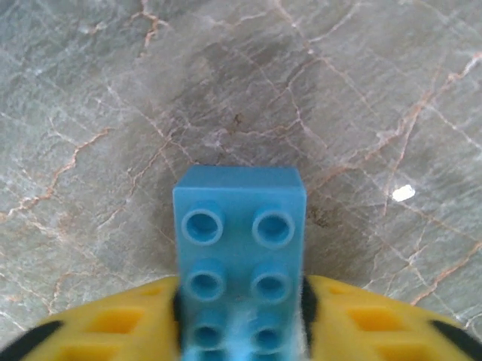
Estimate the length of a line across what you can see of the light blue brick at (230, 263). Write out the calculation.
True size: about 3.2 cm
Endpoints: (178, 263), (301, 263)
Size in pixels = 301 - 178 = 123 px
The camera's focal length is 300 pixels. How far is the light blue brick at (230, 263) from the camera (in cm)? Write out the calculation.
Distance = focal length * true size / size in pixels = 300 * 3.2 / 123 = 7.8 cm
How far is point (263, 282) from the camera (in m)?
0.08
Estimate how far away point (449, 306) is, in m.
0.10
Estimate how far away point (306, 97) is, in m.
0.08
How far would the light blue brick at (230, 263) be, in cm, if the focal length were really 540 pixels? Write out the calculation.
Distance = focal length * true size / size in pixels = 540 * 3.2 / 123 = 14.0 cm
